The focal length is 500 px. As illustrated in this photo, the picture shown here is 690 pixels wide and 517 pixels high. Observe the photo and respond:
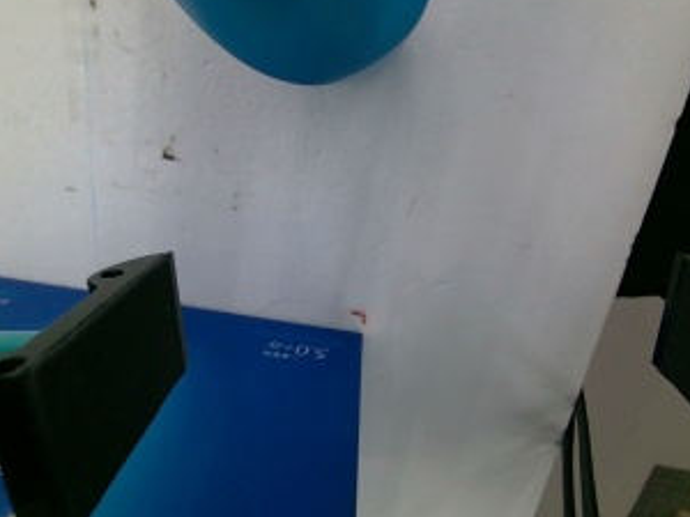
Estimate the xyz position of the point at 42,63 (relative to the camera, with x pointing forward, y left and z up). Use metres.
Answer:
(0.252, 0.149, 0.096)

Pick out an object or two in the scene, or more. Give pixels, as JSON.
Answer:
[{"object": "bottle", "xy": [302, 28]}]

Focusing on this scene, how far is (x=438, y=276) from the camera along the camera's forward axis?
0.283 m

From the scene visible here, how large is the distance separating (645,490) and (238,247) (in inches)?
52.72

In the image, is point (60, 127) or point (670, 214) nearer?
point (60, 127)

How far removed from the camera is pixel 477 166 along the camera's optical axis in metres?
0.260

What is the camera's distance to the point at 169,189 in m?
0.272

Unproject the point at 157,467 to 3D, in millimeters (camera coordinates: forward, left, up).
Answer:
(185, 68, -77)

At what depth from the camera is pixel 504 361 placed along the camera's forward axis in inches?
11.85

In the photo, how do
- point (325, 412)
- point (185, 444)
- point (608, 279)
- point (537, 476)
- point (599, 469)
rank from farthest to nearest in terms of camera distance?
point (599, 469) → point (537, 476) → point (608, 279) → point (325, 412) → point (185, 444)

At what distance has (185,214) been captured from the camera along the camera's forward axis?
0.907ft

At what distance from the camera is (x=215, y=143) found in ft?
0.859

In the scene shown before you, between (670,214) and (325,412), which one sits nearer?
(325,412)

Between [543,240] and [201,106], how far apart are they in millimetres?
196

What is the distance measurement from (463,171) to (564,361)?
0.138m

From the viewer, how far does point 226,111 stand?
0.256 metres

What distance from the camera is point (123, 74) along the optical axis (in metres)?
0.252

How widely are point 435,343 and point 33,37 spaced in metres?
0.265
